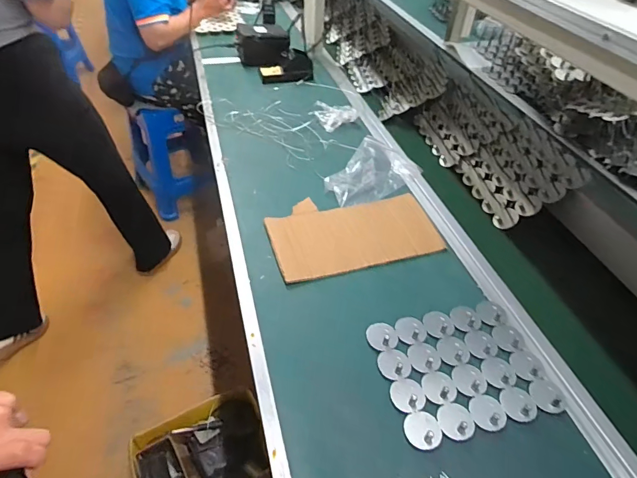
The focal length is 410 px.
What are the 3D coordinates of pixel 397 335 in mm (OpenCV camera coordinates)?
(114, 140, 600)

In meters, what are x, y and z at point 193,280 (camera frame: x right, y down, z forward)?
(-0.505, 0.165, 1.668)

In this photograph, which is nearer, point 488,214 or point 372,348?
point 372,348

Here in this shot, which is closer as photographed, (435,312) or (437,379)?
(437,379)

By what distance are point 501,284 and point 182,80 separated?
55.11 inches

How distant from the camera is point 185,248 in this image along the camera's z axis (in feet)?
5.851

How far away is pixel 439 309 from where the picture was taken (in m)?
0.643

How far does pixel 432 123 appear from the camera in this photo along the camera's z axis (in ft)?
3.370

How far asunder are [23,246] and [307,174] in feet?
3.297

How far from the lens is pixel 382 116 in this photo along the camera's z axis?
3.578ft

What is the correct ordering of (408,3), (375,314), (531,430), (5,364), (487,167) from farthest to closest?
(408,3) > (5,364) > (487,167) > (375,314) > (531,430)

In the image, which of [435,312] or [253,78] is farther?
[253,78]

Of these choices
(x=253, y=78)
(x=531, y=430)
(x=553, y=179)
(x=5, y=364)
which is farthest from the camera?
(x=5, y=364)

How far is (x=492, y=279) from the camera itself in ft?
2.262

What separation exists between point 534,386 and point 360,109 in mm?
784

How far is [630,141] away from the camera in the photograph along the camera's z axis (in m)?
0.958

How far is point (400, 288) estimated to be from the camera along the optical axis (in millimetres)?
673

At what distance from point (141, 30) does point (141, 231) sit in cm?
68.7

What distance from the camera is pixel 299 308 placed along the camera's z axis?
25.09 inches

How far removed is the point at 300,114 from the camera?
1.062 meters

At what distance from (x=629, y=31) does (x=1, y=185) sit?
139.6 cm

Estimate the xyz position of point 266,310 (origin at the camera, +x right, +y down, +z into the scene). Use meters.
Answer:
(-0.079, 0.109, 0.630)

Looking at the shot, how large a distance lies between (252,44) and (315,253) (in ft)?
2.631
